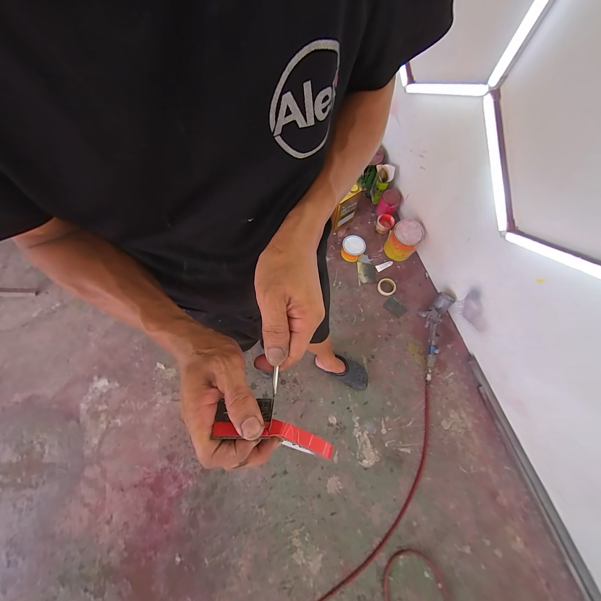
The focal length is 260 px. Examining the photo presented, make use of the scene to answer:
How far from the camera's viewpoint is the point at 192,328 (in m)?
0.283

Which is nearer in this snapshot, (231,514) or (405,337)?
(231,514)

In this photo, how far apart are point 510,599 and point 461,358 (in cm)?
93.6

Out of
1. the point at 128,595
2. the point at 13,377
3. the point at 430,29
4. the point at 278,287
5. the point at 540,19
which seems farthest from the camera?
the point at 13,377

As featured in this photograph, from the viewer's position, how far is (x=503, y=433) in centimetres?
119.6

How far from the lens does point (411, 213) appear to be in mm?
1502

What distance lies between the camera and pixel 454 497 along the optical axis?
1.126m

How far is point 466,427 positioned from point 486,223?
91.0cm

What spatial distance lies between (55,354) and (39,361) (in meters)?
0.079

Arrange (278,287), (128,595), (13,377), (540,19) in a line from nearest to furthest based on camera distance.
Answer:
(278,287) → (540,19) → (128,595) → (13,377)

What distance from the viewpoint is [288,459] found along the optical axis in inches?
43.99

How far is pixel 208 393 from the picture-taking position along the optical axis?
0.767 feet

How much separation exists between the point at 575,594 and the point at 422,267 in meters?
1.501

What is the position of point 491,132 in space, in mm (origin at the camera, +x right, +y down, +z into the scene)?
(663, -581, 898)

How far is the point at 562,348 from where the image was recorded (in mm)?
860

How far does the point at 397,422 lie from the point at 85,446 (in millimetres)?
1419

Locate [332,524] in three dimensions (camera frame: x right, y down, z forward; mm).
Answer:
(132, 931, 1079)

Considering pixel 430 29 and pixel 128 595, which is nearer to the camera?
pixel 430 29

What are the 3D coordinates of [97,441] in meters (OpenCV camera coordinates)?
(-0.916, 0.636, 1.169)

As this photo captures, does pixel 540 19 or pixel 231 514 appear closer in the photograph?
pixel 540 19

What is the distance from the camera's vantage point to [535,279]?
0.896 m

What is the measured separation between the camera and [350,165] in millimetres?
283

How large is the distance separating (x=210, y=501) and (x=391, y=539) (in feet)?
2.514
